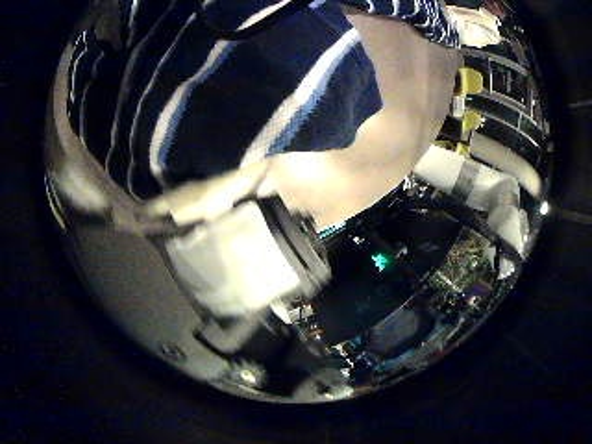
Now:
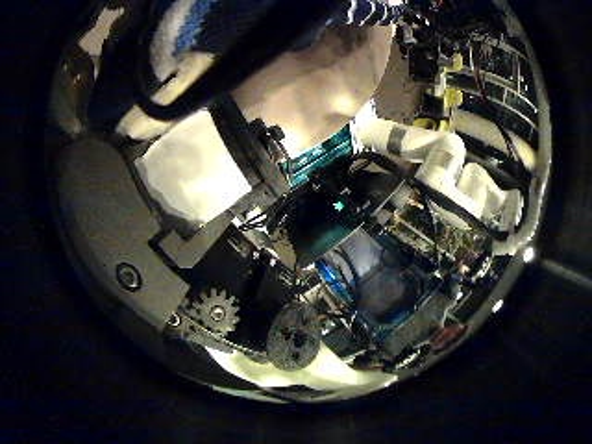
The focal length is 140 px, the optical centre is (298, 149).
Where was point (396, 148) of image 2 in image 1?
[464, 193]
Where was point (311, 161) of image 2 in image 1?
hidden
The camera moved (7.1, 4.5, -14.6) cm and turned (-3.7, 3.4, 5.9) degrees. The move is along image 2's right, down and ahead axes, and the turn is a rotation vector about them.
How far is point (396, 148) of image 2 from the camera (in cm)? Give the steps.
Match in image 1: (464, 193)
Lens distortion: too large to triangulate
Depth by eye ~ 32.3 cm
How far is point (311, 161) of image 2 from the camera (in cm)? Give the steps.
Match in image 1: hidden, so can't triangulate
Depth by eye ~ 40.6 cm
